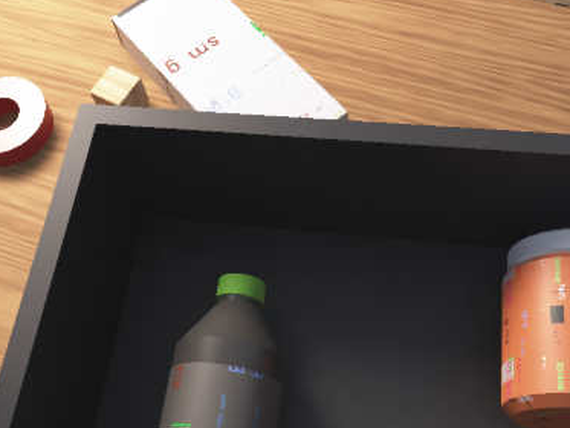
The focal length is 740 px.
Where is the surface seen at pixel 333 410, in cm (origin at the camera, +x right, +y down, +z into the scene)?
(3.0, 12.3, 45.6)

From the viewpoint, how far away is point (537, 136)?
0.403m

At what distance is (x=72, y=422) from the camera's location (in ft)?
1.392

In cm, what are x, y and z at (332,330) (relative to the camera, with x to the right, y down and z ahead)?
(3.1, 7.7, 48.1)

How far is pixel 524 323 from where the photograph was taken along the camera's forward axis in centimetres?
41.2

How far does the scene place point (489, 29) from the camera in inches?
23.32

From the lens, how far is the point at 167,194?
0.495 metres

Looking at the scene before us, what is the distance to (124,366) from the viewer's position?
1.571ft

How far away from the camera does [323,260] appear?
505mm

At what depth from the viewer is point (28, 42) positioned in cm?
62.2

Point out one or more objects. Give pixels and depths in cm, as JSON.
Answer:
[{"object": "box", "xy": [216, 54], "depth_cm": 55.6}, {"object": "cube", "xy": [119, 89], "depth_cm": 55.5}]
